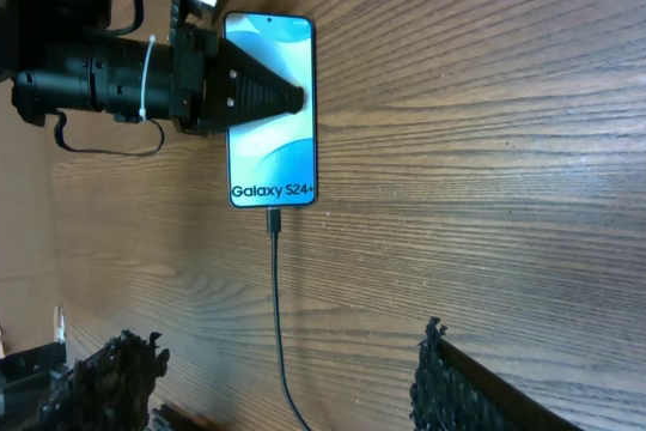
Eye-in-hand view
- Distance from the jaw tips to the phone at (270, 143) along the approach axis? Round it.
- ~25 centimetres
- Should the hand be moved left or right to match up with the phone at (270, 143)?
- left
